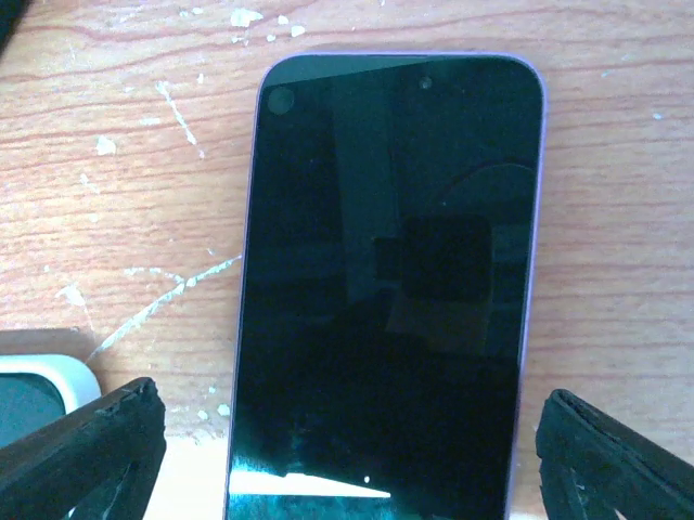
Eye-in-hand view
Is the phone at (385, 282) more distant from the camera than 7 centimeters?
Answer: yep
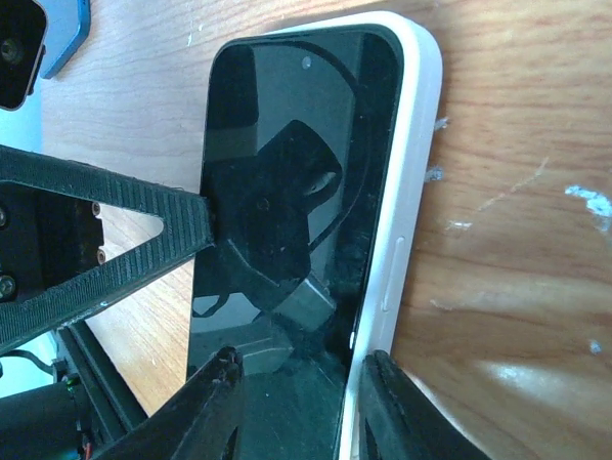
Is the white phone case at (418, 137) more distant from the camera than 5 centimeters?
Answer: yep
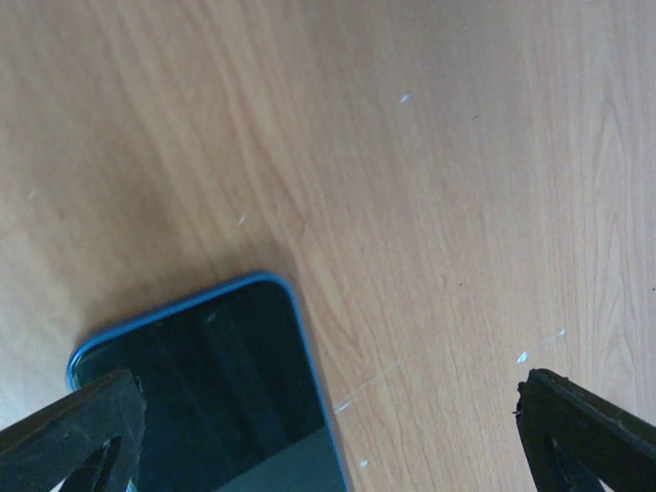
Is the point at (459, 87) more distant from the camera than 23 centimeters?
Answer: nope
